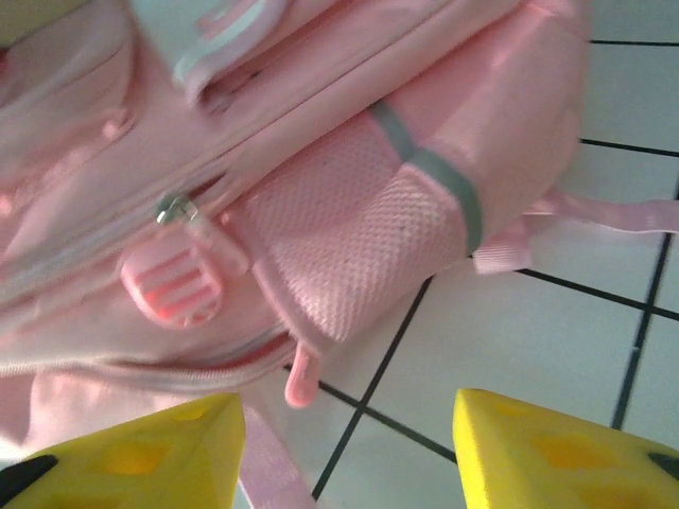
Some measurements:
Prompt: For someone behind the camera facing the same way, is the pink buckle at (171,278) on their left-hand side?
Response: yes

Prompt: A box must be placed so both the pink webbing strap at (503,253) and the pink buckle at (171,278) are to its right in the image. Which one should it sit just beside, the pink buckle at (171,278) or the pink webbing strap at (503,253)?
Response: the pink buckle

